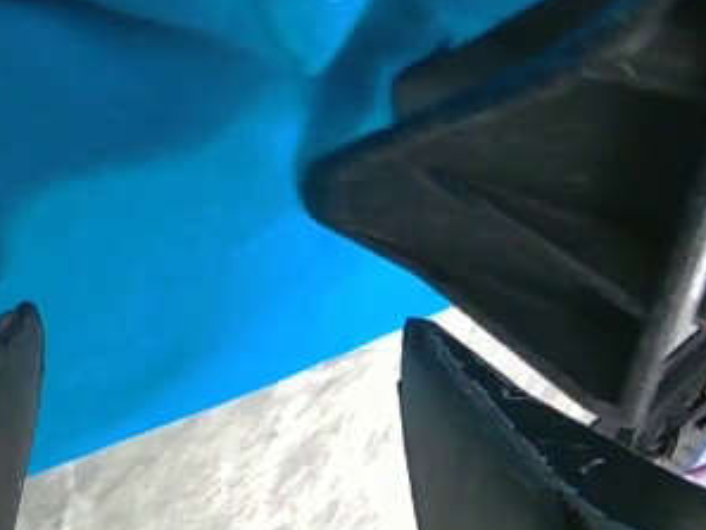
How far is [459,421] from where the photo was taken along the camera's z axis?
11.0 cm

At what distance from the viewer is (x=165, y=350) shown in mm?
201

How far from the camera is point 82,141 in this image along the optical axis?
0.538 ft

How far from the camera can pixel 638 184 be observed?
0.497 ft

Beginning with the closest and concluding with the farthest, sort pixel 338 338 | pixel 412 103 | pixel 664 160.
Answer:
pixel 664 160 < pixel 412 103 < pixel 338 338

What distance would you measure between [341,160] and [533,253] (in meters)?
0.042

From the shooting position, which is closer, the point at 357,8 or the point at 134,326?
the point at 357,8

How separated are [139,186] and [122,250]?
0.045 feet

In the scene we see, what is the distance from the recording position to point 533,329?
17.2cm

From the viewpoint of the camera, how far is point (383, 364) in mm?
305

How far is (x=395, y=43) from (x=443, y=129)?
0.047 m

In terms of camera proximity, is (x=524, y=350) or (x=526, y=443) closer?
(x=526, y=443)

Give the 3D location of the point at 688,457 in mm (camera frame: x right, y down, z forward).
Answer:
(198, 114, 580)

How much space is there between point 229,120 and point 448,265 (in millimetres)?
52

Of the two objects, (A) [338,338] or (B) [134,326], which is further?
(A) [338,338]

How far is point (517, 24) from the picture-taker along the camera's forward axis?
198 millimetres

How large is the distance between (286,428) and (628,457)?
0.196 meters

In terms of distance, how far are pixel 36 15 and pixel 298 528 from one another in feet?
0.713

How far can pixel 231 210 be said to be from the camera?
0.644 ft

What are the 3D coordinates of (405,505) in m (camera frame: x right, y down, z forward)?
(0.019, 0.093, 0.369)

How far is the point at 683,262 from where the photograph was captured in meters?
0.145

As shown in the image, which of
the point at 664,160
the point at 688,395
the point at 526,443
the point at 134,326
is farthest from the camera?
the point at 688,395

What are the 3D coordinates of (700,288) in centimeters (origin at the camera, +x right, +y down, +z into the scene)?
(5.6, 0.4, 15.6)
